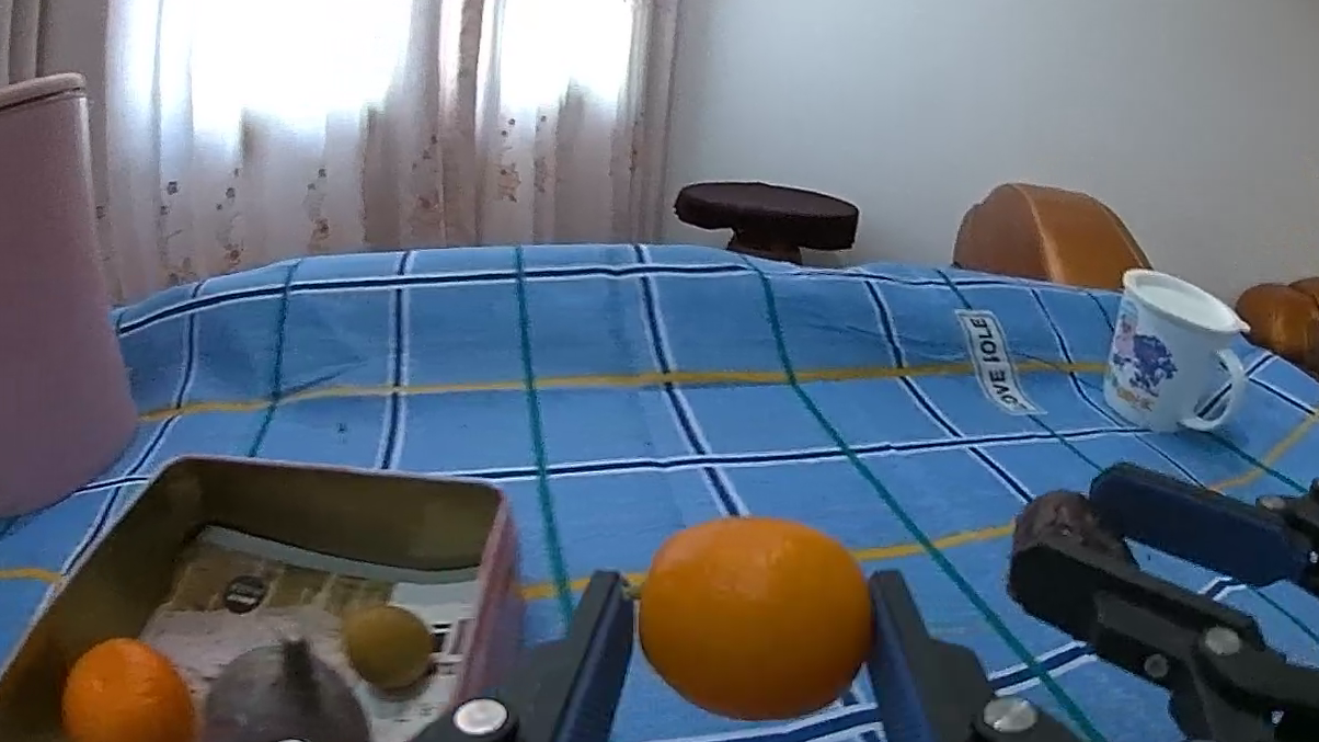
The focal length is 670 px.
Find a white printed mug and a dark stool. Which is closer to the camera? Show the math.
White printed mug: at (1171, 356), depth ≈ 39.7 cm
Dark stool: at (766, 214), depth ≈ 201.6 cm
Compare the depths: 39.7 < 201.6
Answer: white printed mug
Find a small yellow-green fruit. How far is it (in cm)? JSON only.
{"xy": [390, 647], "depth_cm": 17.3}
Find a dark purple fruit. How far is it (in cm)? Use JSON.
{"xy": [289, 712], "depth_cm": 11.9}
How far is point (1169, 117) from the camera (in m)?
2.025
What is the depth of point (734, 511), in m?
0.288
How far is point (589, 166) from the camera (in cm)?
200.0
